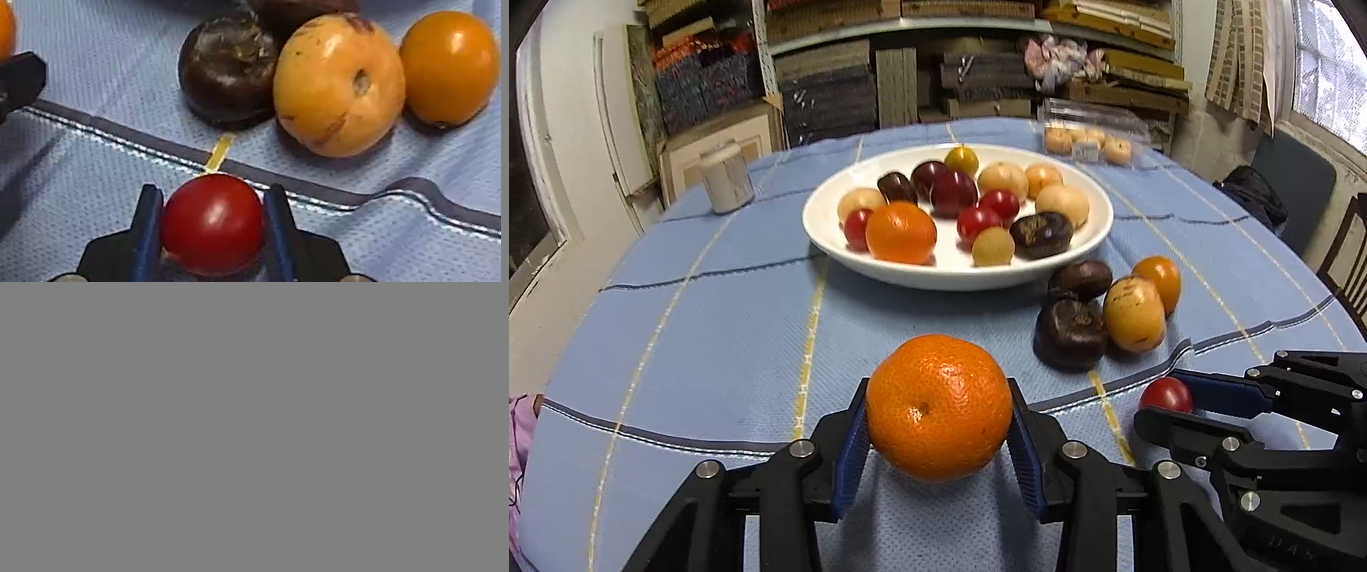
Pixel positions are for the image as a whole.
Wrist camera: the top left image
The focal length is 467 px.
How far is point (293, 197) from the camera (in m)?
0.145
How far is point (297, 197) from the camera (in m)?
0.144
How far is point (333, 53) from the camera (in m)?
0.135
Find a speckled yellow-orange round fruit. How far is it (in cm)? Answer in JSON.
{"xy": [338, 85], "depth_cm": 13.2}
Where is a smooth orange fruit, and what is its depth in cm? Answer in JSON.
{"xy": [448, 57], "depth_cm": 13.4}
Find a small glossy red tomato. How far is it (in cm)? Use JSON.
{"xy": [212, 225], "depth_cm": 10.9}
